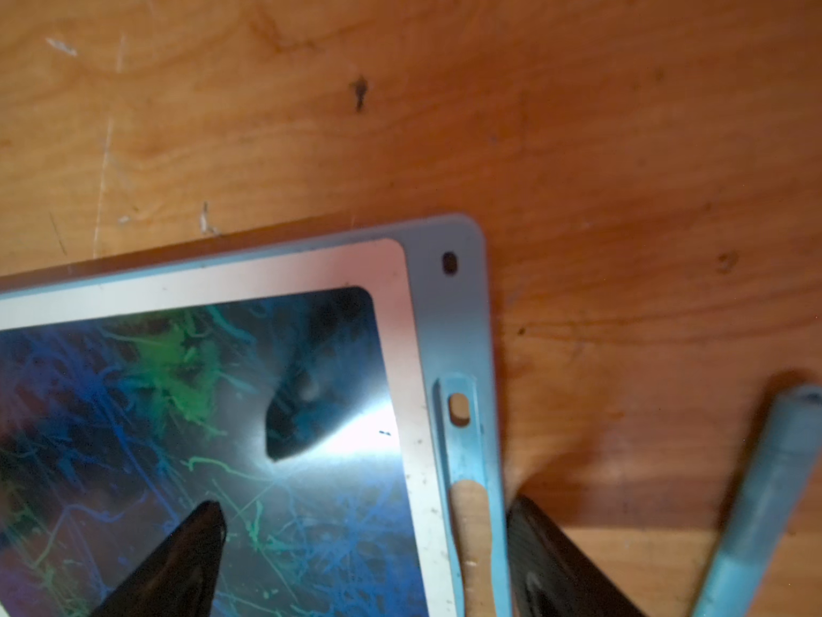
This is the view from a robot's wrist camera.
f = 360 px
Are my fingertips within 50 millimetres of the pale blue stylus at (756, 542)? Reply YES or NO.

NO.

